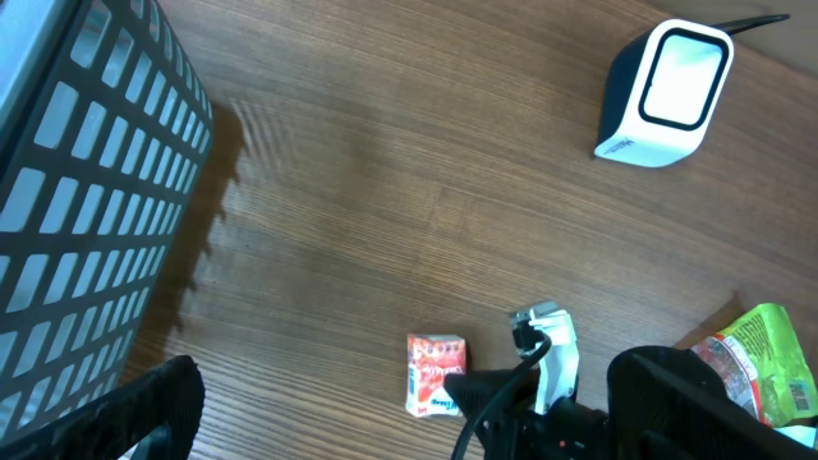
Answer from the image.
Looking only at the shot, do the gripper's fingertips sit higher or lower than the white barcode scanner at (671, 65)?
lower
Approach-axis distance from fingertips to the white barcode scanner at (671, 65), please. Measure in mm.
341 mm
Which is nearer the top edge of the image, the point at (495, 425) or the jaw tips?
the jaw tips
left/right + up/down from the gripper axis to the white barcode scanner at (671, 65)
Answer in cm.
right: 24.3 cm; up: 4.2 cm
